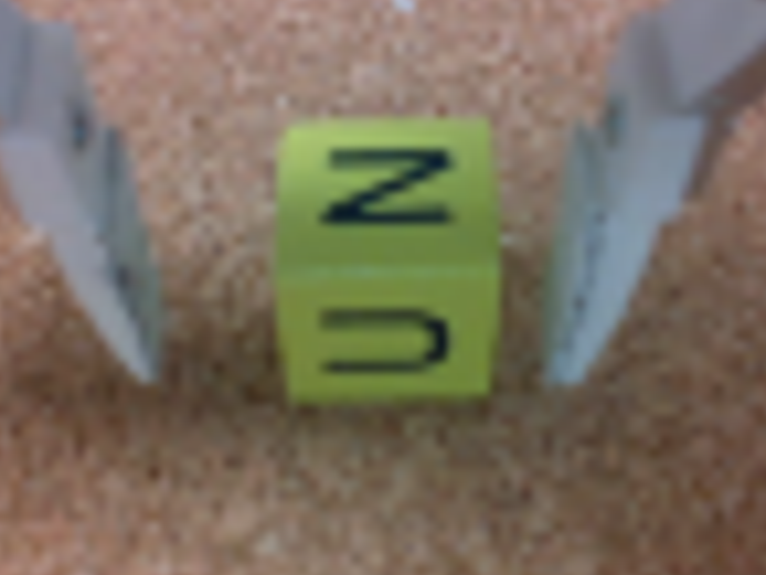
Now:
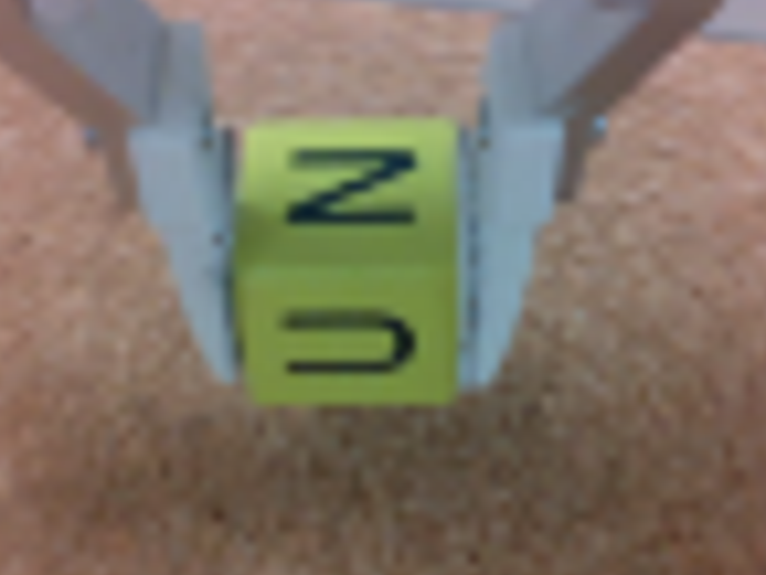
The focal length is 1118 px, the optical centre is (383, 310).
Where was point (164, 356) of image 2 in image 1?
[47, 321]
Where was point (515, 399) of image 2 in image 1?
hidden
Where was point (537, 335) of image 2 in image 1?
hidden
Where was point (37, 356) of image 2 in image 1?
out of view
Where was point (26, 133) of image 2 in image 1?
out of view
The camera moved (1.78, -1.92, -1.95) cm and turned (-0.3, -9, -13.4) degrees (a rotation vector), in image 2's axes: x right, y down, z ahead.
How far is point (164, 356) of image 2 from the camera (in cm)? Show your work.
In image 1: (47, 321)
Lens distortion: small
Corrected for the turn = (47, 321) rotated by (0.3, 9, 13.4) degrees = (237, 259)
Shift in y = 259 − 356 = -97 px
Pixels from centre = 259 − 310 = -51 px
Depth = (focal length × move down − pixels from centre × move ahead) ÷ shift = (1118 × (-1.92) − (-51) × (-1.95)) ÷ (-97) = (-2146.56 − 99.45) ÷ (-97) = -2246.01 ÷ (-97) = 23.2 cm
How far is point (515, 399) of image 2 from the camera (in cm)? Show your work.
In image 1: hidden, so can't triangulate
Depth by eye ≈ 22.6 cm
